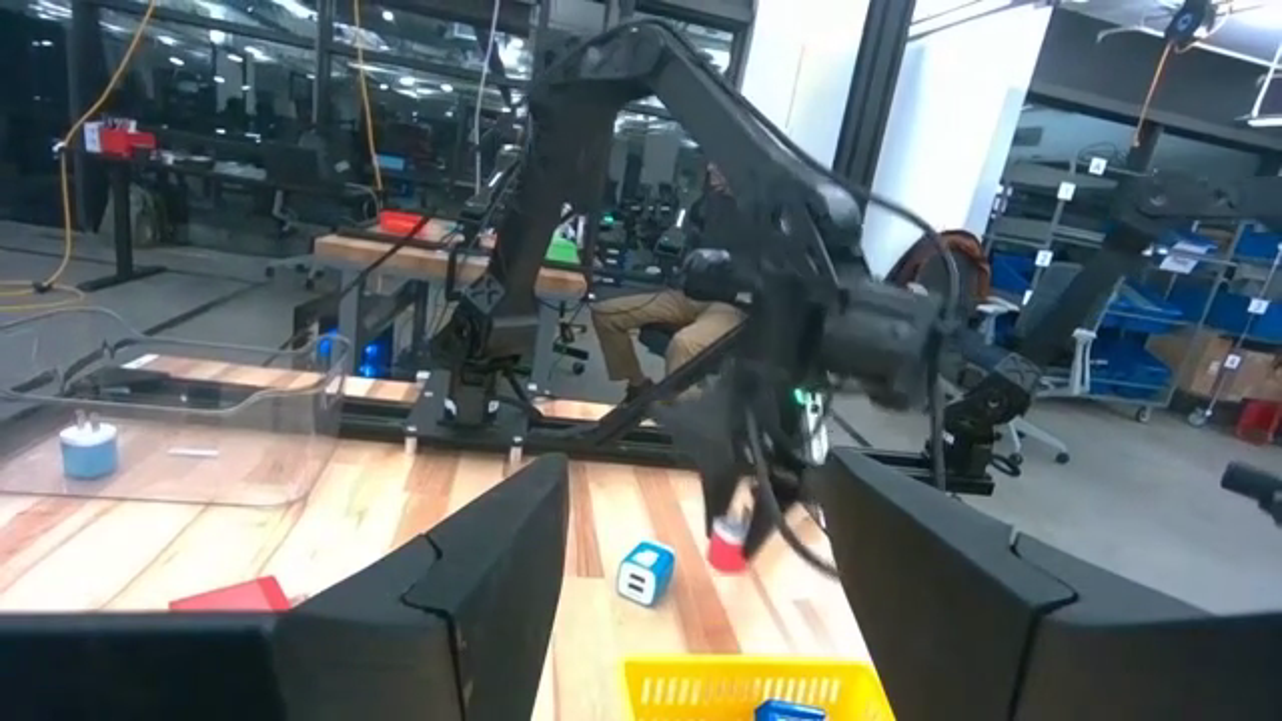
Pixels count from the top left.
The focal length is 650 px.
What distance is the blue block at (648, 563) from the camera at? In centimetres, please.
48.9cm
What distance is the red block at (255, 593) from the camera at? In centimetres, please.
38.8cm
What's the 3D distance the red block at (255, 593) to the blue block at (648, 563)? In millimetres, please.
259mm
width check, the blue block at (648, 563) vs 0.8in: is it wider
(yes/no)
Yes
